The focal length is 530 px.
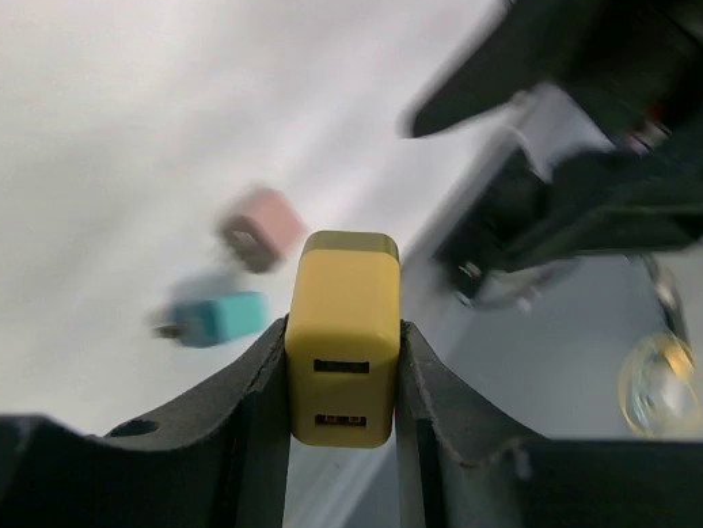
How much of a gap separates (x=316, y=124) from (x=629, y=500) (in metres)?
0.415

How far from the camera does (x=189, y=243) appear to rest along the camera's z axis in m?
0.347

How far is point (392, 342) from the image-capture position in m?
0.119

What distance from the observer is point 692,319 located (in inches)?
37.63

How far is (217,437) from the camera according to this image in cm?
7.1

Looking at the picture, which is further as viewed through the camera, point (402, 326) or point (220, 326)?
point (220, 326)

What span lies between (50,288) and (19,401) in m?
0.060

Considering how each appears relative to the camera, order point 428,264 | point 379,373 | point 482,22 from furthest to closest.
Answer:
1. point 482,22
2. point 428,264
3. point 379,373

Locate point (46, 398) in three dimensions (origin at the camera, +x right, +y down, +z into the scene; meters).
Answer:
(-0.163, 0.072, 0.287)

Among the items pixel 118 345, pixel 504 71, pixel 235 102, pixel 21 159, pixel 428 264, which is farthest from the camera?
pixel 428 264

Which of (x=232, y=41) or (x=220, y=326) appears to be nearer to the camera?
(x=220, y=326)

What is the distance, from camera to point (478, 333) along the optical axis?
0.540m

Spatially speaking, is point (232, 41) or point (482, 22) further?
point (482, 22)

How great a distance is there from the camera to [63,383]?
29.3 cm

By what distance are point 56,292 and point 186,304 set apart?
6.9 centimetres

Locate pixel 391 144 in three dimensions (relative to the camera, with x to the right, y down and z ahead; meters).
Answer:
(0.036, -0.108, 0.480)

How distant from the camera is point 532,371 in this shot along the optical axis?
0.602m

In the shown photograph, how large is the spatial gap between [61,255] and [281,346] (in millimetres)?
230

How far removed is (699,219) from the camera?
17.6 cm

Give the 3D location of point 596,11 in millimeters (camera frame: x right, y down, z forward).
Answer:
(87, -90, 185)

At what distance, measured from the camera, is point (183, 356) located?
338 mm

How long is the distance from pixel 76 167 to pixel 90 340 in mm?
98

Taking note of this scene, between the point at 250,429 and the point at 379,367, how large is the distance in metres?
0.046
